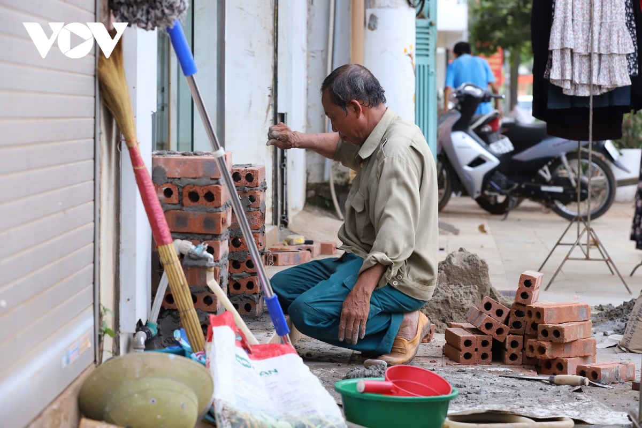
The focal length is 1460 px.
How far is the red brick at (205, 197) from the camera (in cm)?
617.2
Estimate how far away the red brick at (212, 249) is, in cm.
621.1
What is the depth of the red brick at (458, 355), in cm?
749.2
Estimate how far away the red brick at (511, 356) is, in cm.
755.5
